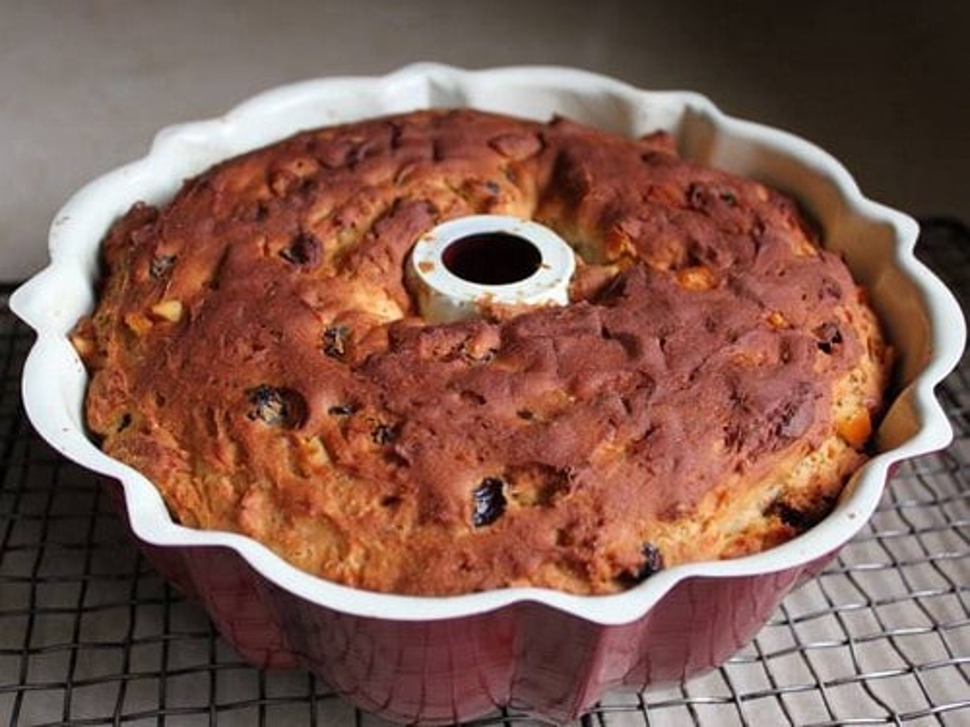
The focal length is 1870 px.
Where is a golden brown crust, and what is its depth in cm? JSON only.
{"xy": [482, 408], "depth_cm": 47.8}
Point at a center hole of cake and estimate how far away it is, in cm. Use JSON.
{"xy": [491, 258], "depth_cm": 53.8}
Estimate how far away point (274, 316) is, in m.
0.503
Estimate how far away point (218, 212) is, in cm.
54.7
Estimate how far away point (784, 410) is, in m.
0.486
